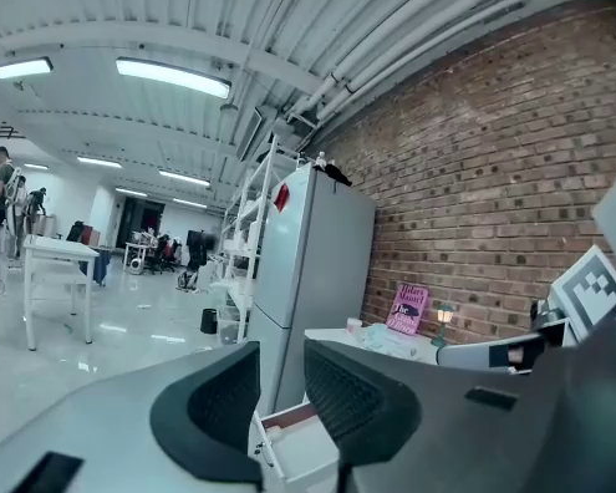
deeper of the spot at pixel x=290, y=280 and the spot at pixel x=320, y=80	the spot at pixel x=320, y=80
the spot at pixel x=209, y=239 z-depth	4.1 m
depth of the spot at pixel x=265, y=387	0.8 m
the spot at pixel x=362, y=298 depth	1.1 m
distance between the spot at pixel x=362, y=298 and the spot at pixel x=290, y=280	0.5 m
